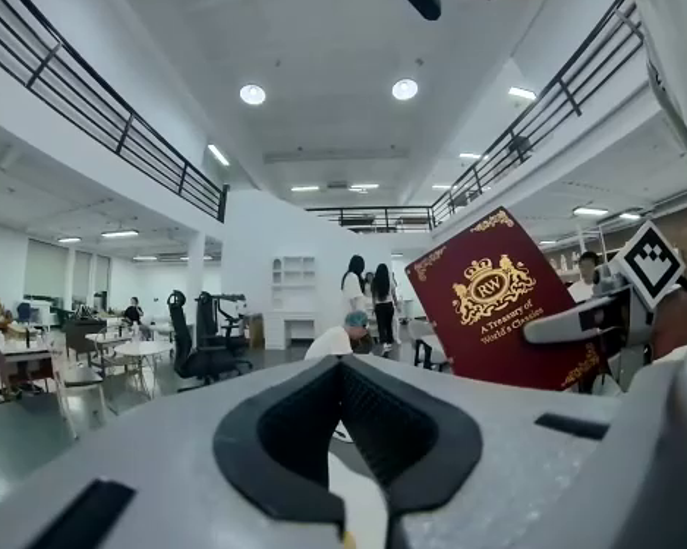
Q1. Can you tell how far the surface at column 525, row 172 is from the camera, in feet?
A1. 8.7 feet

Q2. What's the depth of the surface at column 481, row 66 in this frame, in feet?
A2. 10.1 feet

Q3. Would the surface at column 358, row 151 be farther from the viewpoint than the surface at column 441, row 147? Return a boolean.
A3. True

Q4. Nearer to camera: the surface at column 172, row 85, or the surface at column 301, row 191?
A4. The surface at column 172, row 85

Q5. please estimate depth for the surface at column 154, row 262
Use feet.
A5. 21.3 feet

